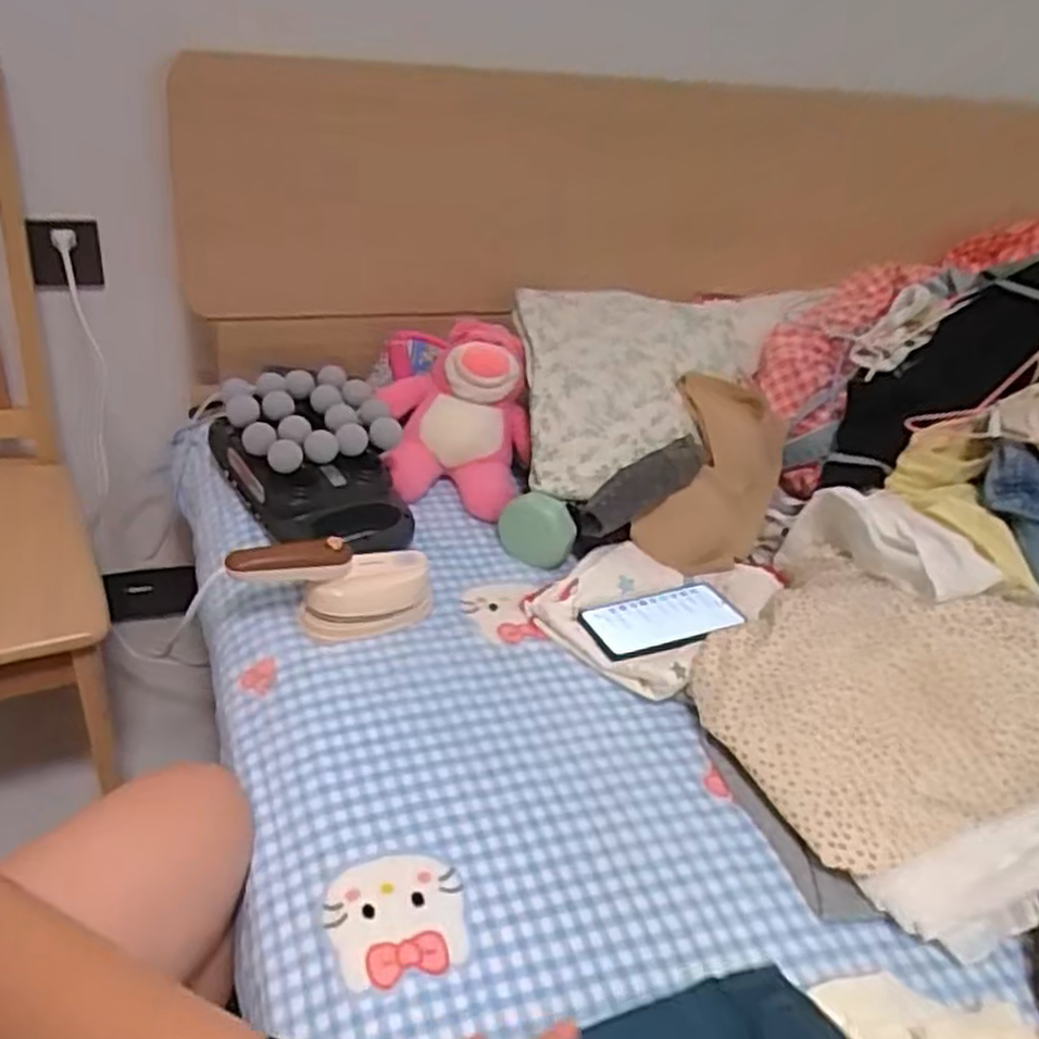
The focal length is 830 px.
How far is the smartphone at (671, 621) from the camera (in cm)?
84.2
